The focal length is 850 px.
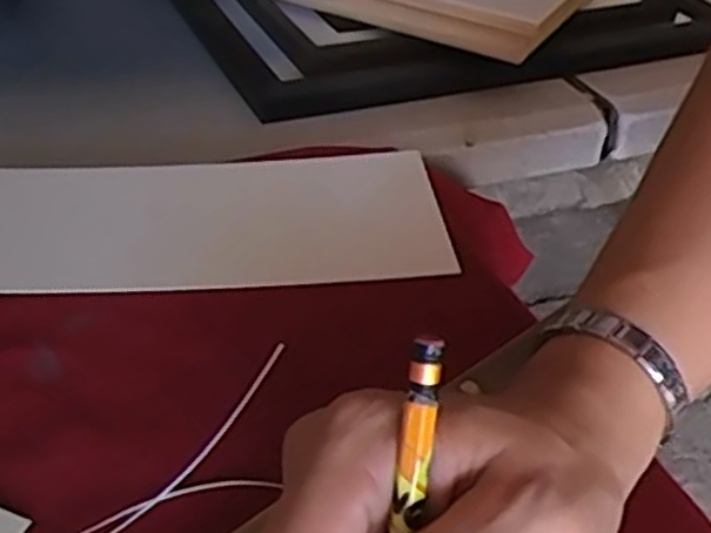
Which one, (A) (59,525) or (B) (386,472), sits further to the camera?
(A) (59,525)

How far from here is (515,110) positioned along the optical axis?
1.750 ft

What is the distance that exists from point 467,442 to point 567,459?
28 mm

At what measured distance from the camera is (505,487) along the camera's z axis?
0.20 m

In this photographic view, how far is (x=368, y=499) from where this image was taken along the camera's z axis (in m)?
0.19

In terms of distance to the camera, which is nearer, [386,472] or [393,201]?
[386,472]

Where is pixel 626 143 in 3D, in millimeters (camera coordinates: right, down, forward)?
(175, -79, 556)

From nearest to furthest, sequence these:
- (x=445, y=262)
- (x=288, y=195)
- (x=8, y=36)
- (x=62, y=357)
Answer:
(x=62, y=357), (x=445, y=262), (x=288, y=195), (x=8, y=36)

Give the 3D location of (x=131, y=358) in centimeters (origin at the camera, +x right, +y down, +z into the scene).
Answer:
(-8.8, 3.6, 32.6)

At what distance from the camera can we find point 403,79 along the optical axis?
0.53m

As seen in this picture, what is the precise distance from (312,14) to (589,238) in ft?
4.01

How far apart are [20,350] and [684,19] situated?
0.53 metres

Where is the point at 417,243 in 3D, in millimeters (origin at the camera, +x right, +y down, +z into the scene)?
(28, -10, 378)

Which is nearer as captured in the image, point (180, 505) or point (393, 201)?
point (180, 505)

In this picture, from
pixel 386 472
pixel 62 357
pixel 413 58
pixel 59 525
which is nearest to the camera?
pixel 386 472

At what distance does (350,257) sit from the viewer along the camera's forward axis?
369 mm

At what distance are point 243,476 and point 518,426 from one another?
0.11 m

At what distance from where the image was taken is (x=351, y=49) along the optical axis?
532 mm

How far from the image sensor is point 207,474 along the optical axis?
27.9 centimetres

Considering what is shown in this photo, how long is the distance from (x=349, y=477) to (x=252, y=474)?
9.7cm

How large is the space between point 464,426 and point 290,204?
219 mm

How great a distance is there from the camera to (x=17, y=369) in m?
0.31

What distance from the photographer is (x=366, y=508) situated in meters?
0.19
